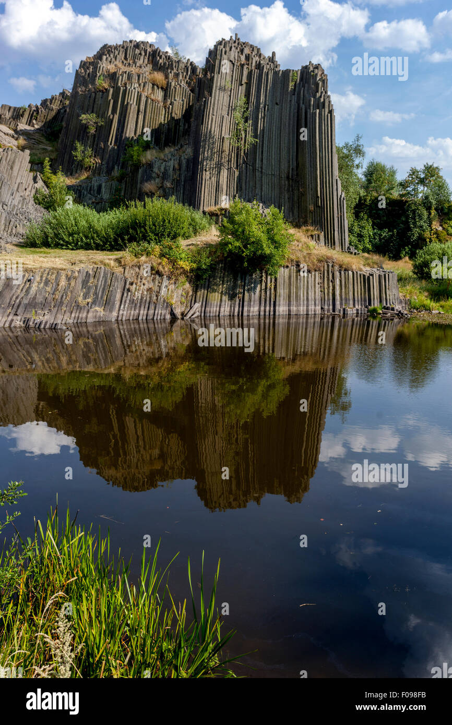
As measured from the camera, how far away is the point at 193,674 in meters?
2.87

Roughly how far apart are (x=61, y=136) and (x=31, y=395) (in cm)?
4293

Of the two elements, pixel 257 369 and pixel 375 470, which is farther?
pixel 257 369

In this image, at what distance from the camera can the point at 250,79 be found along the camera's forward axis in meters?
30.7

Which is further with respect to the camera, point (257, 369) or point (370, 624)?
point (257, 369)

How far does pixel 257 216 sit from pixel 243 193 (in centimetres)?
890

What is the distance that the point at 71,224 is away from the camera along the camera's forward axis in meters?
23.3

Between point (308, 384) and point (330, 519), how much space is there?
5.50 metres

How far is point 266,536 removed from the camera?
479 cm

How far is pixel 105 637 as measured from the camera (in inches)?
112

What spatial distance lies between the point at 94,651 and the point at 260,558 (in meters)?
2.09

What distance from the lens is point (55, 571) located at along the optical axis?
3531mm

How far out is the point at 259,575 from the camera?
13.7 feet

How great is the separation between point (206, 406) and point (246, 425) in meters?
1.26

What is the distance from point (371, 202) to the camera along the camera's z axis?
36.8 m

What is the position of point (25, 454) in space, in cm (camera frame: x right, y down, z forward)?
(-332, 152, 694)

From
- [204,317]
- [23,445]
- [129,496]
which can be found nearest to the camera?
[129,496]

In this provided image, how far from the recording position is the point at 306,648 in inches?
134

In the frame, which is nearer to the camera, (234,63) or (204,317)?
(204,317)

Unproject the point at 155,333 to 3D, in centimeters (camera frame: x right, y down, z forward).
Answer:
(-304, -127, 1797)

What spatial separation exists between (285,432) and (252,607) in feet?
13.1

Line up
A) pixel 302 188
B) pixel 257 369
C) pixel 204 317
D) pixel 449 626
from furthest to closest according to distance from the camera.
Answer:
pixel 302 188 > pixel 204 317 > pixel 257 369 > pixel 449 626

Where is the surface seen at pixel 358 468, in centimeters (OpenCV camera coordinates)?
(205, 163, 646)
